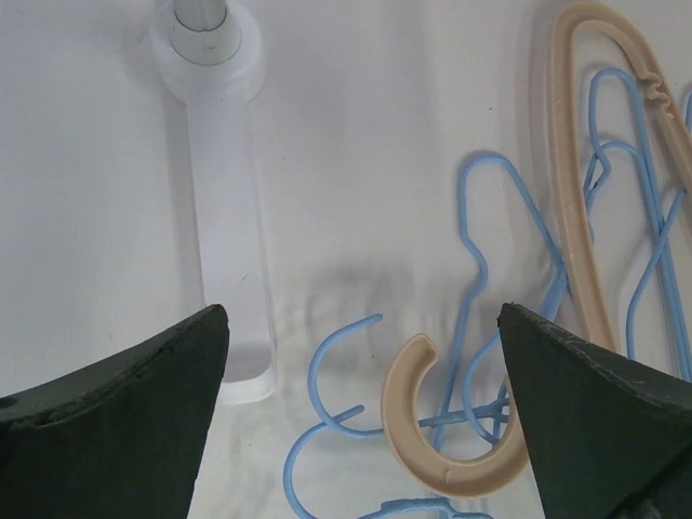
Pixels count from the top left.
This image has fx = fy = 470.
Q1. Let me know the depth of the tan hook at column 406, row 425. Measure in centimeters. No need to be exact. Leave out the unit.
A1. 21

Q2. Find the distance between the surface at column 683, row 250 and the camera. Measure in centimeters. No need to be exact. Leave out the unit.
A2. 27

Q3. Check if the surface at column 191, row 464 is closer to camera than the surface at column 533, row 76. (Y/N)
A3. Y

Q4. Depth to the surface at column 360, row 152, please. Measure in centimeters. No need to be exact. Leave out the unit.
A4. 27

